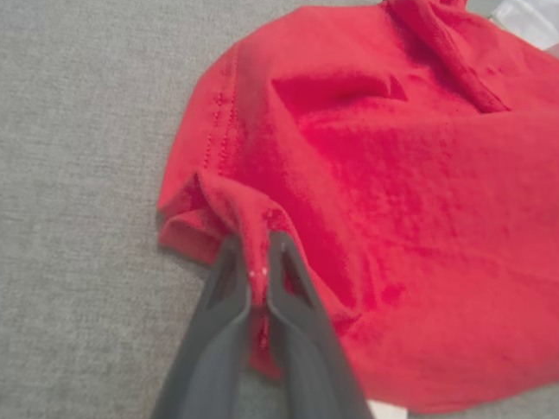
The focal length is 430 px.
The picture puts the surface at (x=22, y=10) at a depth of 7 inches.
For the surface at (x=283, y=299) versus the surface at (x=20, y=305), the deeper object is the surface at (x=20, y=305).
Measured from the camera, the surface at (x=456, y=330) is 4 inches away.
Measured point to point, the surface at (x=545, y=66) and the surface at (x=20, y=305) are 9 inches apart.
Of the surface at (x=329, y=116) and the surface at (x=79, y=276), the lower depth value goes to the surface at (x=79, y=276).
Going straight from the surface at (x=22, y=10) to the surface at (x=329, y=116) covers 5 inches.
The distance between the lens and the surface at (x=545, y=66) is 7 inches.
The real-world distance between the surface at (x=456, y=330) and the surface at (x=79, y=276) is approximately 4 inches.
